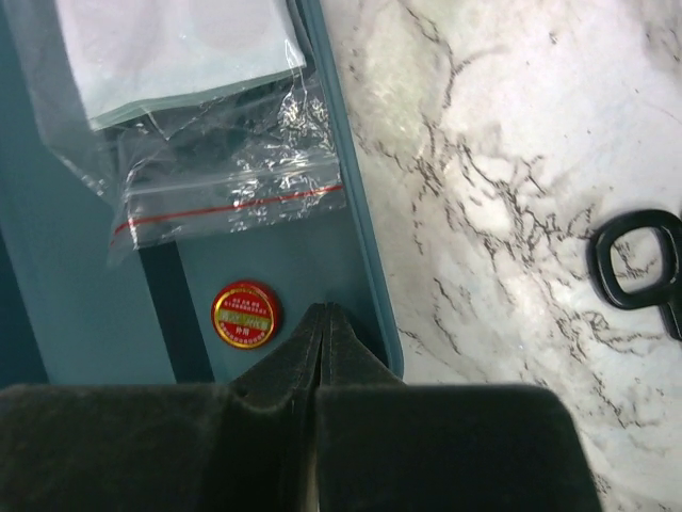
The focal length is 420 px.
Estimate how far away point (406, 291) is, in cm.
15.5
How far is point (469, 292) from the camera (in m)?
0.152
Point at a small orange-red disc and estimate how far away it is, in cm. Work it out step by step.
Position in the image: (245, 312)
Edges: (212, 315), (279, 315)
Size in the image = 279 - 212 = 67 px
Actual size ~ 2.7 cm
Depth = focal length * actual size / size in the image = 420 * 2.7 / 67 = 16.9 cm
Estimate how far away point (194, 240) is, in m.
0.167
